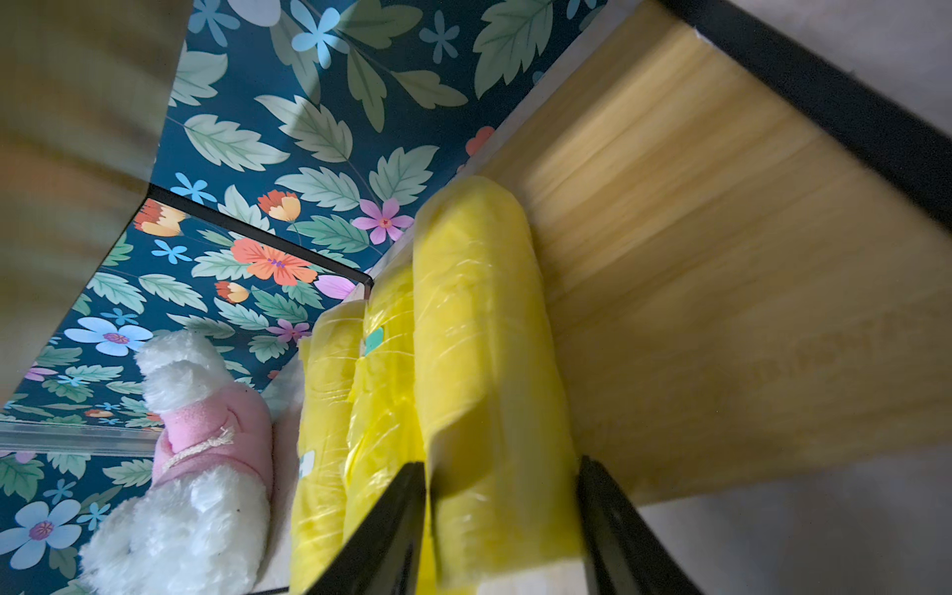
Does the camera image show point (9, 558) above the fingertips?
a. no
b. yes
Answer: a
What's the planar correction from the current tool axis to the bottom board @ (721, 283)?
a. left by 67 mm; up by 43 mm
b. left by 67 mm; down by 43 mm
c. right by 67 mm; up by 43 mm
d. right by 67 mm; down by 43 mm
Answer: c
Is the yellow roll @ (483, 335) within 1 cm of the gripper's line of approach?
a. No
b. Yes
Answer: a
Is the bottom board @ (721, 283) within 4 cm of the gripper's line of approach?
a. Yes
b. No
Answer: b
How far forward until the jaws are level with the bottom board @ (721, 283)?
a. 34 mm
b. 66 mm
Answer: a
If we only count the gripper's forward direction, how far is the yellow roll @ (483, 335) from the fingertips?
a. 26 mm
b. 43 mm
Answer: a
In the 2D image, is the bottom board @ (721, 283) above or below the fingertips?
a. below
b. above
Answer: b
